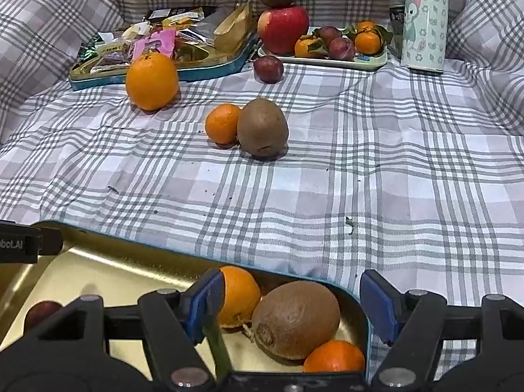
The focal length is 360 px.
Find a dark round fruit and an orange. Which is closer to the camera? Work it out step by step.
Dark round fruit: pixel (267, 68), depth ~ 43.1 cm
Orange: pixel (151, 85), depth ~ 38.1 cm
Comparison: 38.1 < 43.1
Closer: orange
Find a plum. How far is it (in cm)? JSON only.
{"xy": [341, 49], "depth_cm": 45.0}
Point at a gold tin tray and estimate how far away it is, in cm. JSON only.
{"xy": [117, 269], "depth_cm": 26.6}
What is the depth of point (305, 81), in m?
0.446
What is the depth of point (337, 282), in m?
0.246
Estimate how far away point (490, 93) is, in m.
0.379
